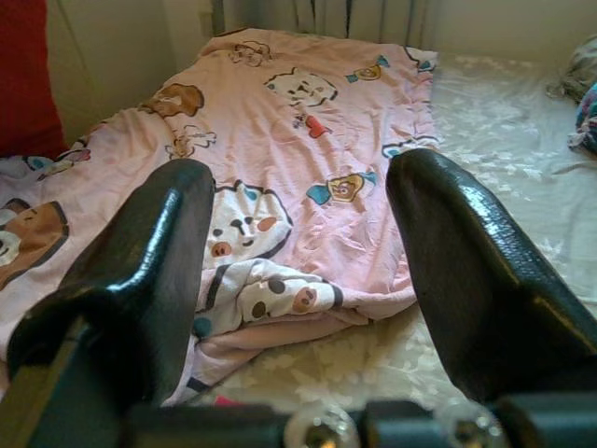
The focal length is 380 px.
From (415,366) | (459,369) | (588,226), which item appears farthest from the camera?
(588,226)

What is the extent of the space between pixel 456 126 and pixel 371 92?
22.2 centimetres

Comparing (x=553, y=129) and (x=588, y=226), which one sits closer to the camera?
(x=588, y=226)

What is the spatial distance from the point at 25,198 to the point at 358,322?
0.566 metres

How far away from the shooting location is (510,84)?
1.035m

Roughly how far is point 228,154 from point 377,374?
0.474 m

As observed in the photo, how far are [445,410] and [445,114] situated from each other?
0.963 meters

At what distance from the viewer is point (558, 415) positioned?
0.052 m

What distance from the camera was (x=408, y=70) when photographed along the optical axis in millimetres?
1015

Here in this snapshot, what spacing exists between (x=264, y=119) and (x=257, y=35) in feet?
1.482

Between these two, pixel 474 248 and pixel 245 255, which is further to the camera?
pixel 245 255

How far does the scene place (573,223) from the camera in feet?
2.079

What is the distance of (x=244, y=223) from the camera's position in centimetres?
58.0

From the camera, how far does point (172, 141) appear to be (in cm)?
74.4

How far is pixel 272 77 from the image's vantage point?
0.982 meters

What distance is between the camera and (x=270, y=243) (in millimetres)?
544

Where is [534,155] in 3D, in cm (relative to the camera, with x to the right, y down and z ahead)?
(49.7, -14.0, 78.5)

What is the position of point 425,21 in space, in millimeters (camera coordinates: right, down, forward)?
(413, -648, 1202)

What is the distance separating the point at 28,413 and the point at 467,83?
118.8 centimetres

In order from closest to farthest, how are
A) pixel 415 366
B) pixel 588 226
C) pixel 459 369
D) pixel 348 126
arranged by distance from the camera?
pixel 459 369 → pixel 415 366 → pixel 588 226 → pixel 348 126

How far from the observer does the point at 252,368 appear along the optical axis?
43.4 cm

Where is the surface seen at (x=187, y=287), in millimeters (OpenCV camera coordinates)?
(-22, 13, 76)

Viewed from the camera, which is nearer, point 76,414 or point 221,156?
point 76,414
